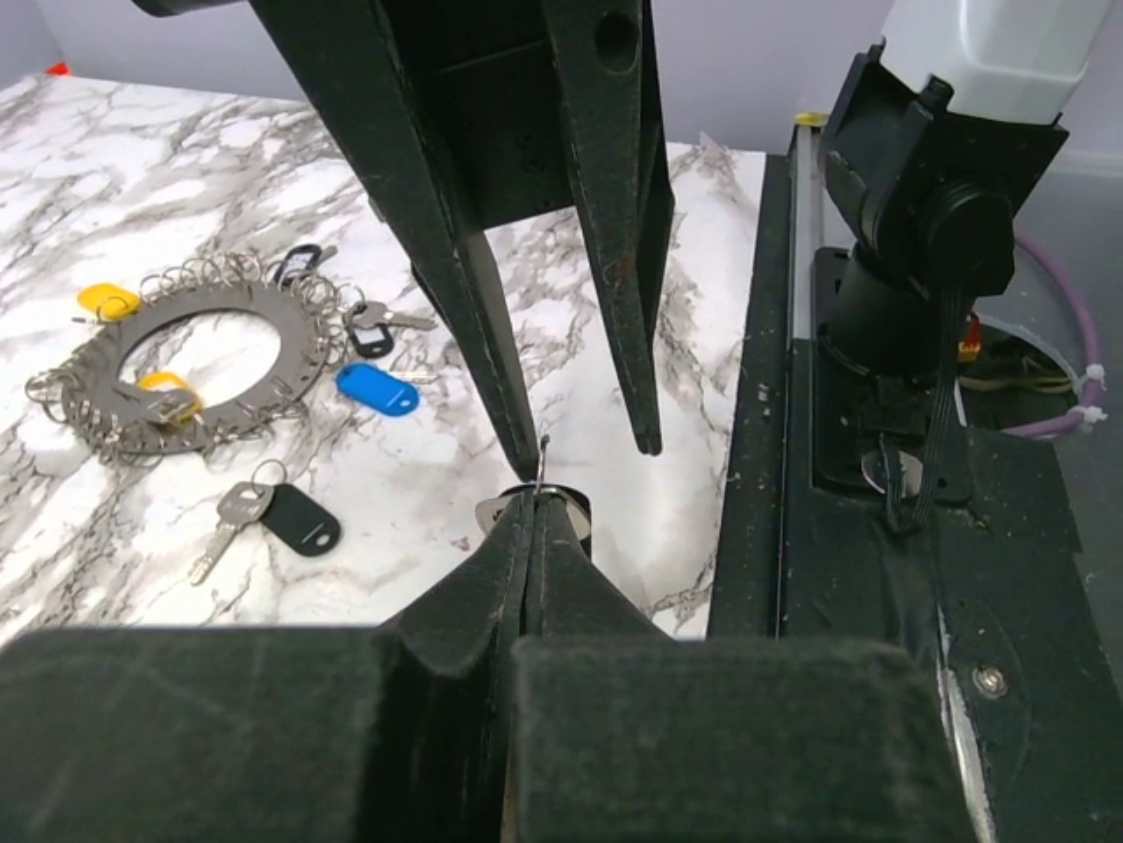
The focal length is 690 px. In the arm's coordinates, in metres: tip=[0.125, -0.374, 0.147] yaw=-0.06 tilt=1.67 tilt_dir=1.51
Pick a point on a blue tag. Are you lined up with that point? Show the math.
Blue tag: at (360, 381)
Where the gripper would land, going straight down: (549, 747)
Offset right in the image ≈ -0.103 m
Offset up in the image ≈ 0.183 m
Image right, in the arm's axes = (cos(yaw), sin(yaw)) = (cos(-0.06), sin(-0.06)) = (0.998, -0.060)
Image up, in the arm's axes = (-sin(yaw), cos(yaw)) = (0.060, 0.998)
Move = offset right * image right + offset up * image up = -0.103 * (0.998, -0.060) + 0.183 * (0.060, 0.998) = (-0.092, 0.189) m
New position = tip + move = (0.125, -0.374) + (-0.092, 0.189) = (0.033, -0.185) m
Length of the move = sqrt((-0.092)^2 + 0.189^2) = 0.210 m
Lined up (within 0.02 m)? 0.210 >= 0.02, so no
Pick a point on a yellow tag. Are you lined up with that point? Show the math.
Yellow tag: at (111, 302)
Where the gripper would land, going straight down: (549, 747)
Offset right in the image ≈ -0.269 m
Offset up in the image ≈ 0.252 m
Image right, in the arm's axes = (cos(yaw), sin(yaw)) = (cos(-0.06), sin(-0.06)) = (0.998, -0.060)
Image up, in the arm's axes = (-sin(yaw), cos(yaw)) = (0.060, 0.998)
Move = offset right * image right + offset up * image up = -0.269 * (0.998, -0.060) + 0.252 * (0.060, 0.998) = (-0.253, 0.268) m
New position = tip + move = (0.125, -0.374) + (-0.253, 0.268) = (-0.128, -0.106) m
Length of the move = sqrt((-0.253)^2 + 0.268^2) = 0.369 m
Lined up (within 0.02 m)? 0.369 >= 0.02, so no
